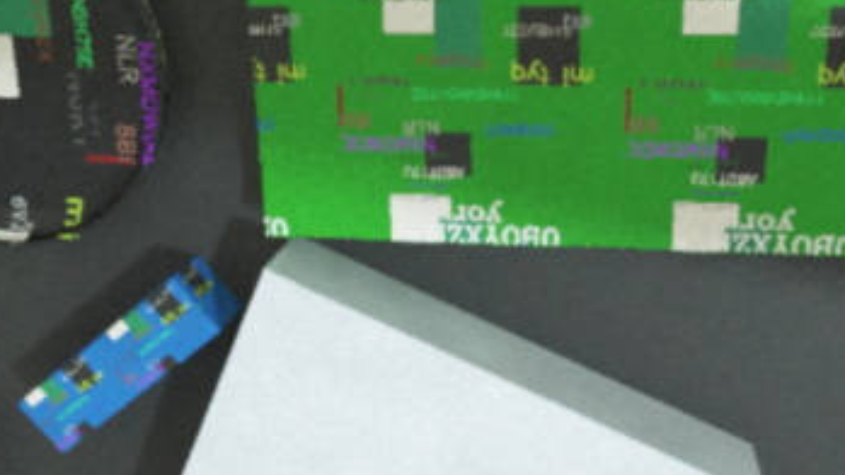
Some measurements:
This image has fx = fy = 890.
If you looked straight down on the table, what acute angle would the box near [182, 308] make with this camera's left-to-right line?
41°.

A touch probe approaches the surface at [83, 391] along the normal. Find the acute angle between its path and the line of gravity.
0°.

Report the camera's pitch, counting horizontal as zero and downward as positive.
67°.

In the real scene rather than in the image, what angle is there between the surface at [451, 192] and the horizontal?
0°.

